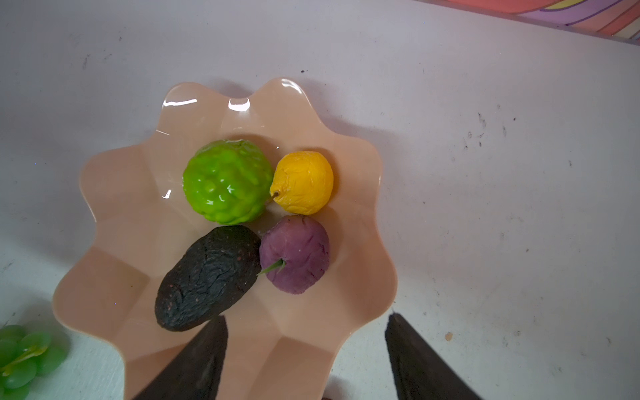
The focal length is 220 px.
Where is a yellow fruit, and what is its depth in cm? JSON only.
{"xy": [301, 189], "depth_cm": 17.1}
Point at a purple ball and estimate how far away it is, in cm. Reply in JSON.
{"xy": [296, 240], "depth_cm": 16.7}
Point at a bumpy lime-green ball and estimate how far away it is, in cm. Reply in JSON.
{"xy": [227, 177], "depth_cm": 16.8}
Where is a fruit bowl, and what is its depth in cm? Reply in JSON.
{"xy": [290, 332], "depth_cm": 18.3}
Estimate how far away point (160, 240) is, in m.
0.210
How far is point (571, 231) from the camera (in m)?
0.229
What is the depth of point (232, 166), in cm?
17.0
